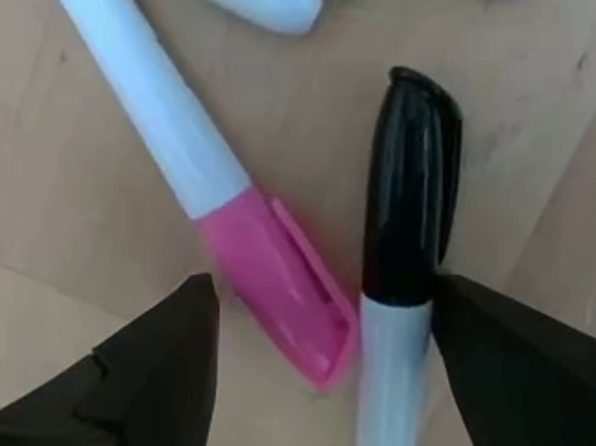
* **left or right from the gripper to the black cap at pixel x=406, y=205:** right
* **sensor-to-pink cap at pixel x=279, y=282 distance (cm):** 10.1
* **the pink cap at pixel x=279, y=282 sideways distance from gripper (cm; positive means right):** -0.8
